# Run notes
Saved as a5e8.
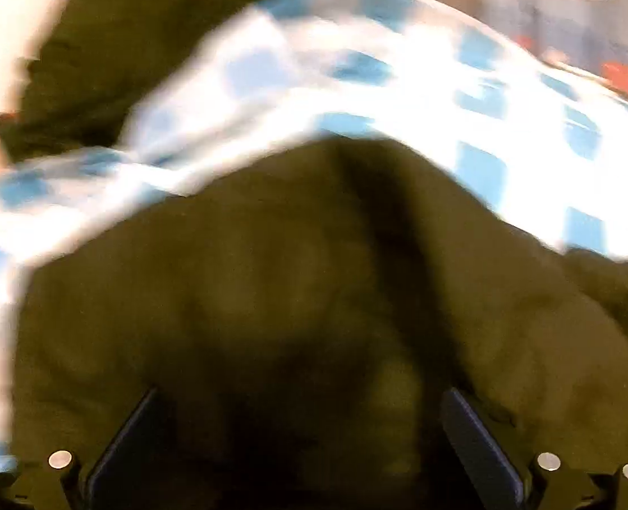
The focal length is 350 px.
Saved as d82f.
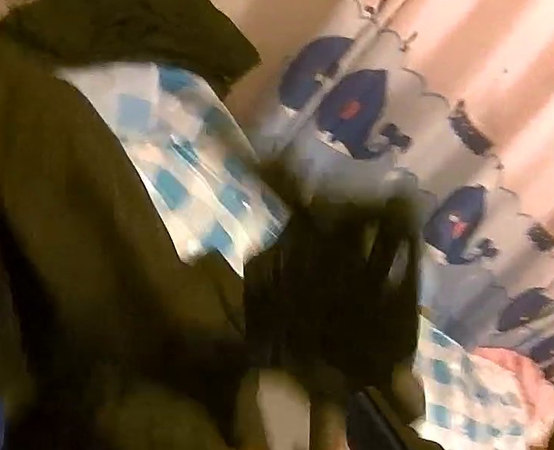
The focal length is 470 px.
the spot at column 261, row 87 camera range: 111.8 centimeters
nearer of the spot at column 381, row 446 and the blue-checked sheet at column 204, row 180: The spot at column 381, row 446
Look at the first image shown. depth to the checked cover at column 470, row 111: 24.5 centimeters
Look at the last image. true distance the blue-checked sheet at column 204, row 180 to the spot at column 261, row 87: 49.9 centimeters
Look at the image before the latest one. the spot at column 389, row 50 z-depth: 27.2 centimeters
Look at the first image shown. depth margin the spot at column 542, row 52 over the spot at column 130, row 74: 13.3 centimeters
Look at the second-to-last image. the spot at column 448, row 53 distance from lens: 27.7 centimeters
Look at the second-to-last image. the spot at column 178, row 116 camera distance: 27.5 centimeters
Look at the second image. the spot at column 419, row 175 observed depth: 115.2 centimeters
